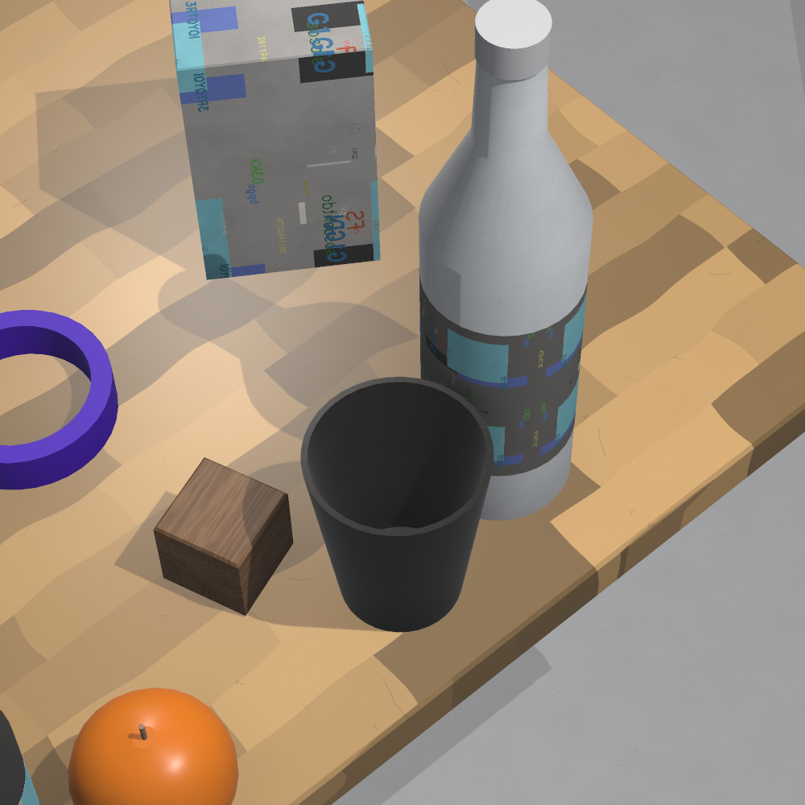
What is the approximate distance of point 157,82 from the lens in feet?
3.926

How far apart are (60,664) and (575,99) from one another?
1.490 ft

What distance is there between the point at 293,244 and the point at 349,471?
0.585 ft

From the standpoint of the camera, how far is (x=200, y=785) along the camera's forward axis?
87.0 cm

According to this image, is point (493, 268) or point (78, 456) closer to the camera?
point (493, 268)

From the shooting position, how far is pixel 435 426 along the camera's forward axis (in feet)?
3.108

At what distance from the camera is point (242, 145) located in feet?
3.366

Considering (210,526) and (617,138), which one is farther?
(617,138)

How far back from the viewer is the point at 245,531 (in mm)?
957

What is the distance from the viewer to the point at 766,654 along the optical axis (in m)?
1.906

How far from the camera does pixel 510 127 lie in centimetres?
81.8

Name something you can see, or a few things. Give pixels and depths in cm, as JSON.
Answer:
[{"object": "cube", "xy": [224, 535], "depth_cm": 95.6}, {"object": "bottle", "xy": [509, 266], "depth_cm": 85.9}]

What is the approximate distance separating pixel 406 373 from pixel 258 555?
153mm

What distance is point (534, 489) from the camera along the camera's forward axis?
998 millimetres

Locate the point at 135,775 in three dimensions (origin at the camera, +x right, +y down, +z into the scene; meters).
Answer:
(-0.113, 0.158, 0.863)

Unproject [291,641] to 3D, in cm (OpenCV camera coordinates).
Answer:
(-5.4, 11.5, 97.5)

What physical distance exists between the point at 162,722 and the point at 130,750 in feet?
0.061

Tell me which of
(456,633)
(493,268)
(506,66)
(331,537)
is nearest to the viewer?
(506,66)
